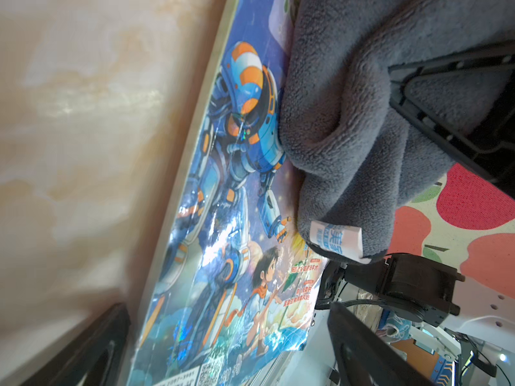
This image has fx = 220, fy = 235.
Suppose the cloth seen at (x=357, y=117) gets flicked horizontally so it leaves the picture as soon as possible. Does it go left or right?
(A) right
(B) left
(A)
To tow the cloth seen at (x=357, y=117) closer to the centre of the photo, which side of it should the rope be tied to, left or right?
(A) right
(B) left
(B)
